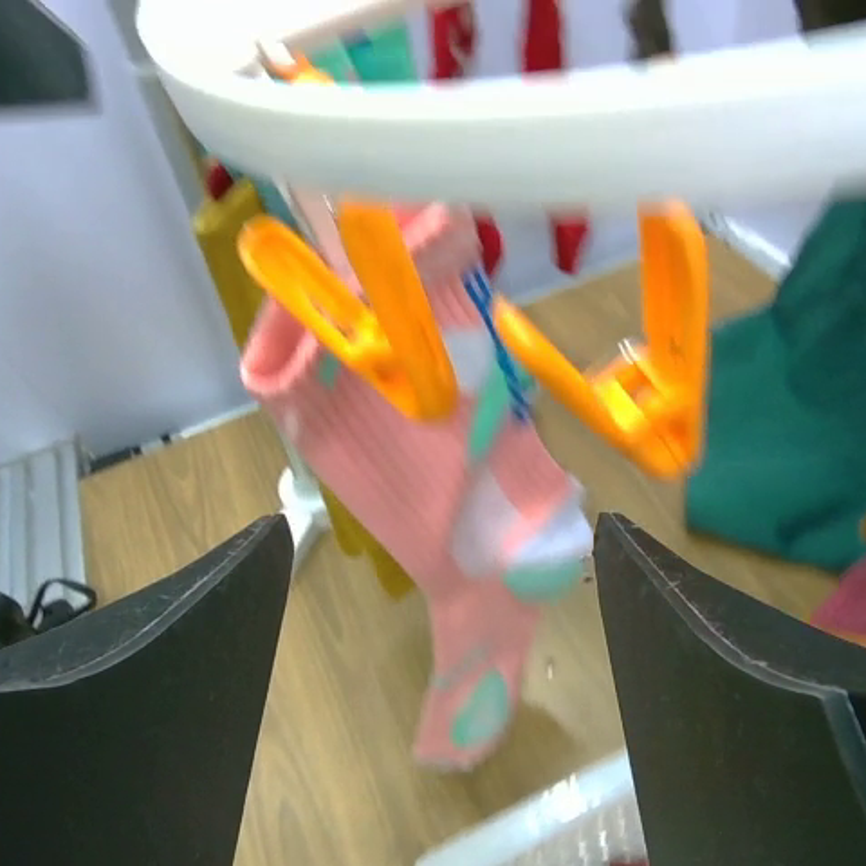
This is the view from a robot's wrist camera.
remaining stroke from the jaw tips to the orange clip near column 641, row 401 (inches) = 0.4
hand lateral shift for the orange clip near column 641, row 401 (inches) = 1.5 to the right
